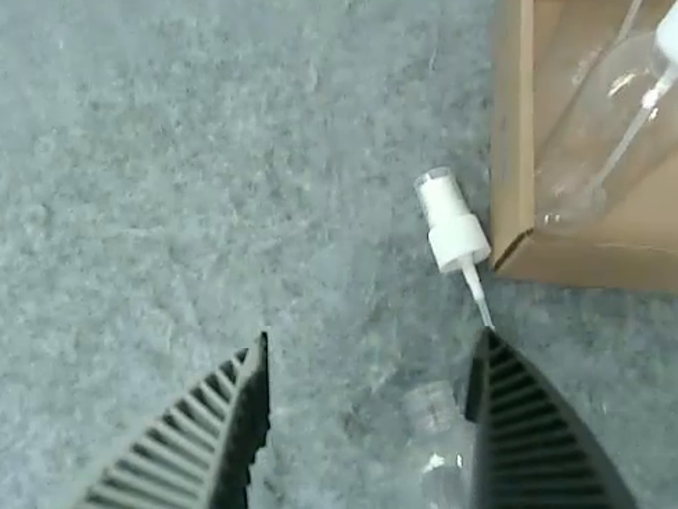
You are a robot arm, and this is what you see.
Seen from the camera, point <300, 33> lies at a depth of 31.5 centimetres.
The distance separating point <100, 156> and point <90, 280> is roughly 6.1 centimetres.
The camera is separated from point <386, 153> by 29.0 centimetres.
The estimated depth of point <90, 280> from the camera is 27.2 centimetres.
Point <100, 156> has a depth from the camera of 29.4 centimetres.
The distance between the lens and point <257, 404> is 12.3 centimetres.
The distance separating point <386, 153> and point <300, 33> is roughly 7.9 centimetres.
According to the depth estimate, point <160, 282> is 27.0 centimetres from the camera.
